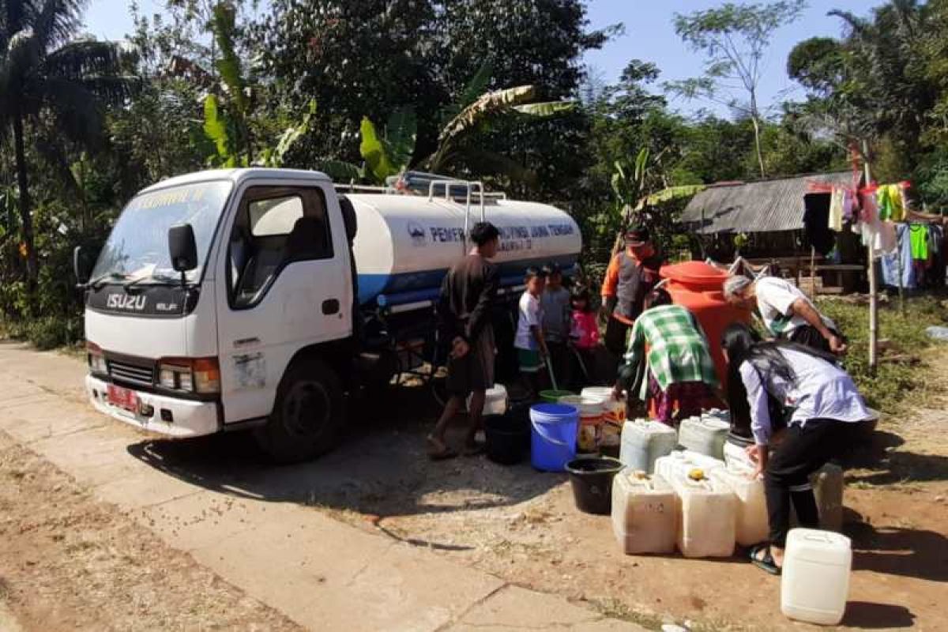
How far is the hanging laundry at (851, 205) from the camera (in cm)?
794.5
